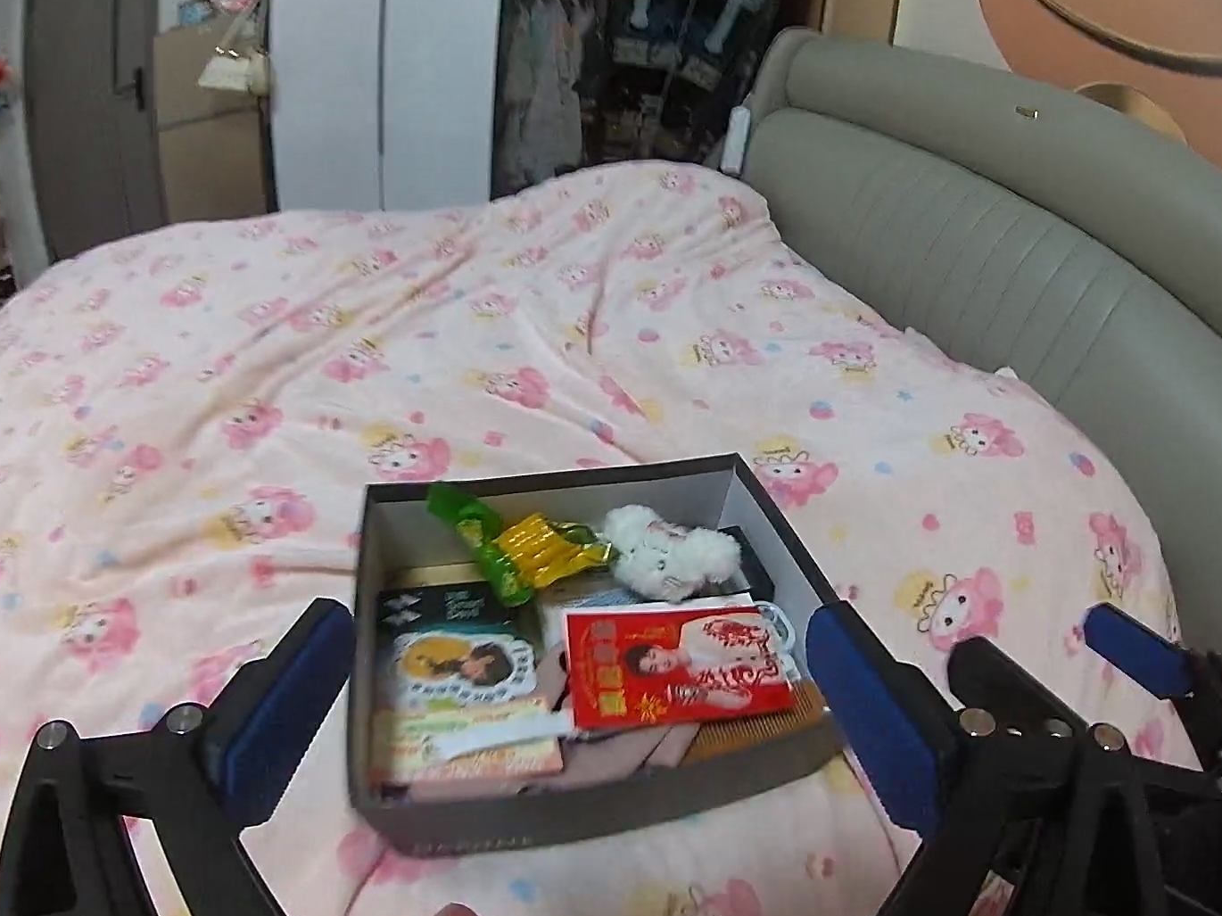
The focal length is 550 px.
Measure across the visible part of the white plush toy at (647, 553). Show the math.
Actual size ~ 10.8 cm
Edge pixels: (600, 537), (731, 581)
Apparent size = sqrt((731 - 600)**2 + (581 - 537)**2) = 138 px
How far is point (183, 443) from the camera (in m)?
0.509
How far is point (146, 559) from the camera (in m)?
0.401
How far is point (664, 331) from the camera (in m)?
0.735
